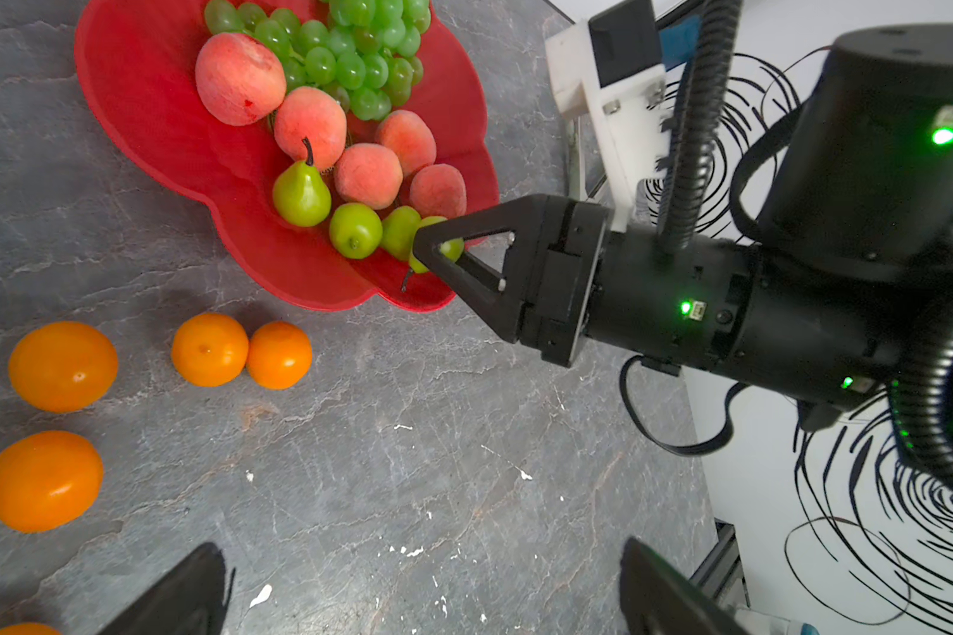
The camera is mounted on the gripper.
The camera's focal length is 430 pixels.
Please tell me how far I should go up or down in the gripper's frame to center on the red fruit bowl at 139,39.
Go 4.2 in up.
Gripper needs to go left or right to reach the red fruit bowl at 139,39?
Looks like left.
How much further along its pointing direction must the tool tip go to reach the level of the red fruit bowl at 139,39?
It's 6.5 in.
